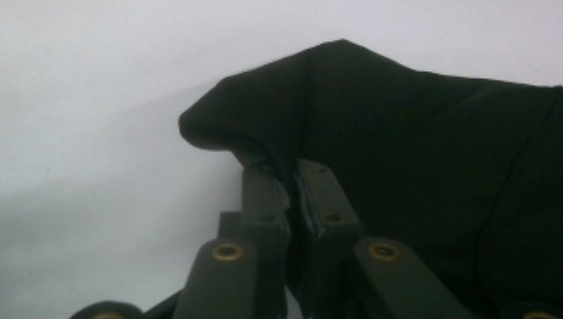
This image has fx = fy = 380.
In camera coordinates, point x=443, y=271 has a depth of 14.4 centimetres.
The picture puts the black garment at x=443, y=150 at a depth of 17.8 centimetres.
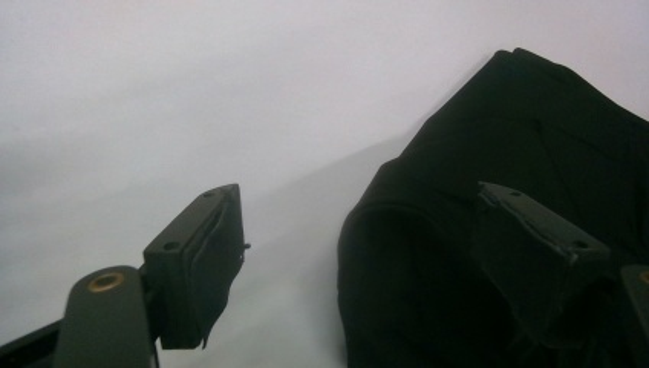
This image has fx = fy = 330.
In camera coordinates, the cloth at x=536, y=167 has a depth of 19.4 centimetres.
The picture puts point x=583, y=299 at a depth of 6.6 centimetres.
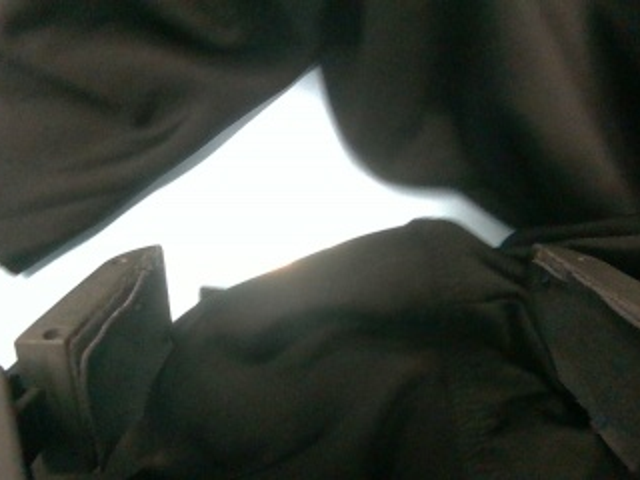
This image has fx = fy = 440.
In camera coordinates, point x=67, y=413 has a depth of 6.2 centimetres.
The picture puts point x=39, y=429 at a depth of 6.0 centimetres.
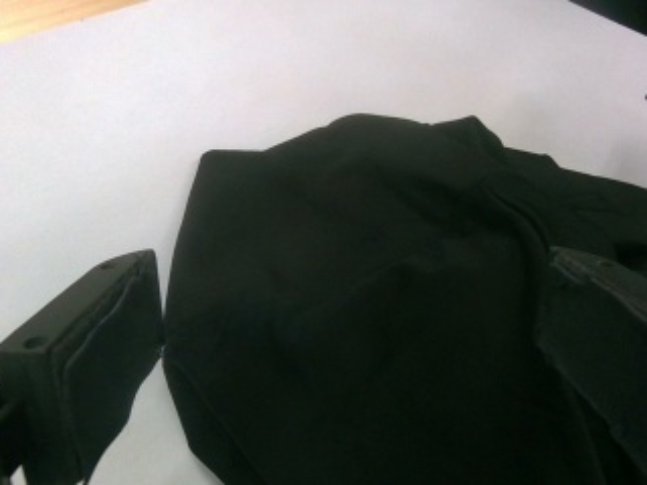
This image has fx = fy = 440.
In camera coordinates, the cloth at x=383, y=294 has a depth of 18.3 centimetres.
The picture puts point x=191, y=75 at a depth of 27.6 centimetres.
